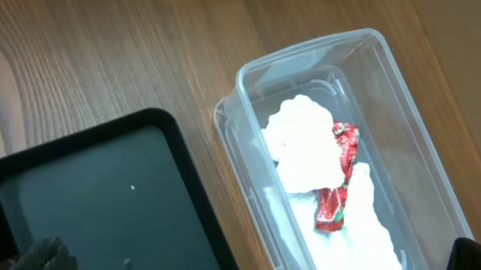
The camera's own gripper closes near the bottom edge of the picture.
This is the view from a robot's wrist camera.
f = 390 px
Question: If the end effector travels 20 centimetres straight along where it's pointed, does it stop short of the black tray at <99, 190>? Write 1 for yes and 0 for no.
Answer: 1

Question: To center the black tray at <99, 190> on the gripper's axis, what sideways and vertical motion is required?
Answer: Left by 16.5 centimetres; down by 16.5 centimetres.

